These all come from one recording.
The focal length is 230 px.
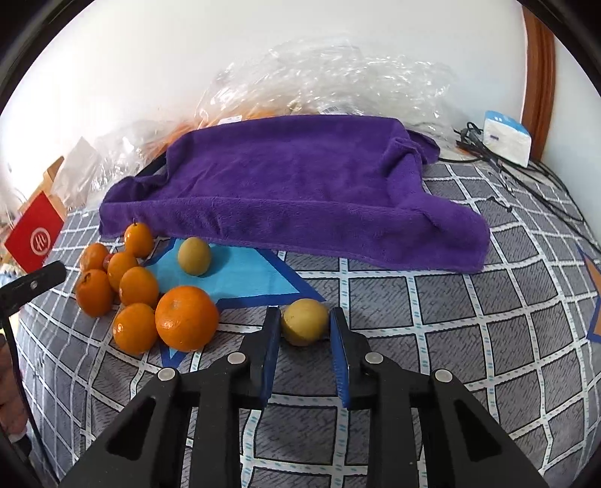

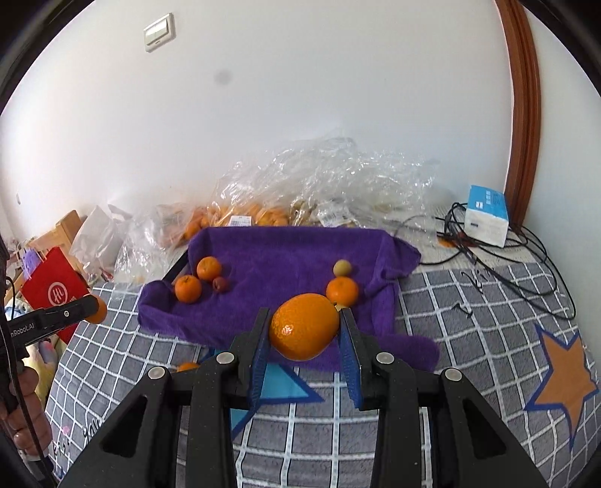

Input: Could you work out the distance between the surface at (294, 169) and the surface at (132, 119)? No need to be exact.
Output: ~483 millimeters
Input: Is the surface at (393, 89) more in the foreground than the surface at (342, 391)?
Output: nope
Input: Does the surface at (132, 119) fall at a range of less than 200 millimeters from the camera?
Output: nope
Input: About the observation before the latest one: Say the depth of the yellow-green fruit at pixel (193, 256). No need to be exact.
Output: ~148 millimeters
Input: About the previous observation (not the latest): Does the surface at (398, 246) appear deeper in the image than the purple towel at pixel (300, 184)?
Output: nope
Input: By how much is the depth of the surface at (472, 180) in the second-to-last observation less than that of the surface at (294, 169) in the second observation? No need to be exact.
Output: 240 millimeters
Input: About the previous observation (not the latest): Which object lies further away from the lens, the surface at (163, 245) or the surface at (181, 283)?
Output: the surface at (163, 245)
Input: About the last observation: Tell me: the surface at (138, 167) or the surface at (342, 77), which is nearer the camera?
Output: the surface at (342, 77)
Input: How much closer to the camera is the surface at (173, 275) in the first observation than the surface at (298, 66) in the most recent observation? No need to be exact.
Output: 176 millimeters
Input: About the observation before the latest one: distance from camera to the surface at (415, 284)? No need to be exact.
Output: ~132 millimeters
